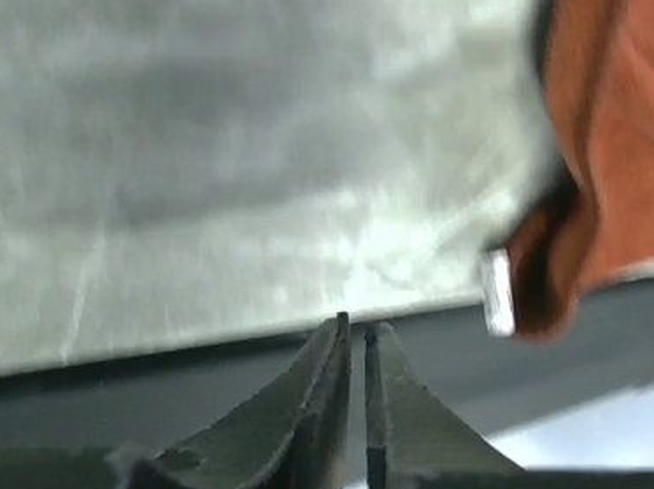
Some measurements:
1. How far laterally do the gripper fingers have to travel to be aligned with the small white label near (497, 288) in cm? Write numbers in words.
Four centimetres right
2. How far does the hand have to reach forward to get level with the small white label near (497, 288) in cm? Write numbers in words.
Six centimetres
